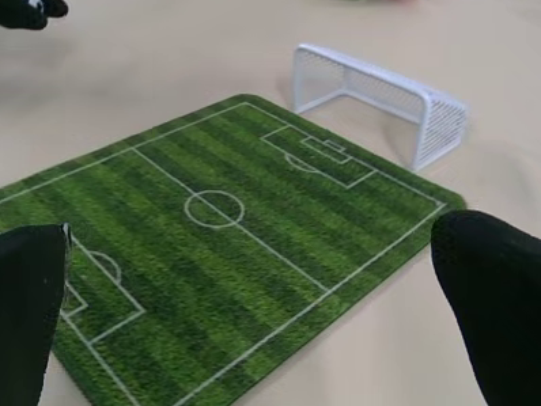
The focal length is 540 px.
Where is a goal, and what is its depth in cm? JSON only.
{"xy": [427, 107], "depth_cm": 31.4}
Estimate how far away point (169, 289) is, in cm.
26.5
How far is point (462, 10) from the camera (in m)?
0.613
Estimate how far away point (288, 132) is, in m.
0.388
